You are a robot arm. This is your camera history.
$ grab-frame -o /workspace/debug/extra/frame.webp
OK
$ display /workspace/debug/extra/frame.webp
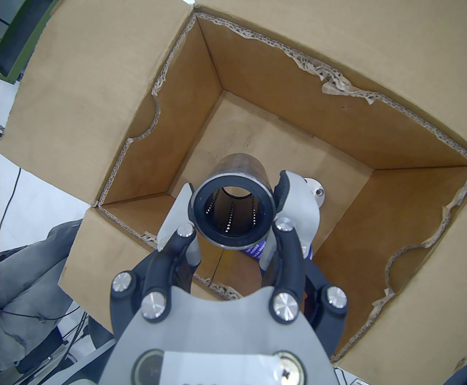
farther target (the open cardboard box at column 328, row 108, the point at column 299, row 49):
The open cardboard box at column 328, row 108
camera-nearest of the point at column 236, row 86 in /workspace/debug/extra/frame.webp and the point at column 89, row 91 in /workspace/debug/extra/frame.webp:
The point at column 89, row 91 in /workspace/debug/extra/frame.webp
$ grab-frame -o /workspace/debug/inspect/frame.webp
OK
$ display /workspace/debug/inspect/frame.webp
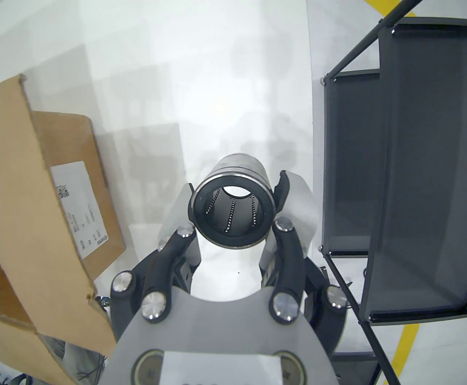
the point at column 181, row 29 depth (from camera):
21 centimetres
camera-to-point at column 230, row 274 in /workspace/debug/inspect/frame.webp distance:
30 centimetres
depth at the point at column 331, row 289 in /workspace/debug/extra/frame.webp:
7 centimetres
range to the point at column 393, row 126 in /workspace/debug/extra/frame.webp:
15 centimetres
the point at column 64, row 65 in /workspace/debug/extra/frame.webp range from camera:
15 centimetres
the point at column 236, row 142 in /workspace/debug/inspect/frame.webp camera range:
23 centimetres
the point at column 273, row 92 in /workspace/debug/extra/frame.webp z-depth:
23 centimetres
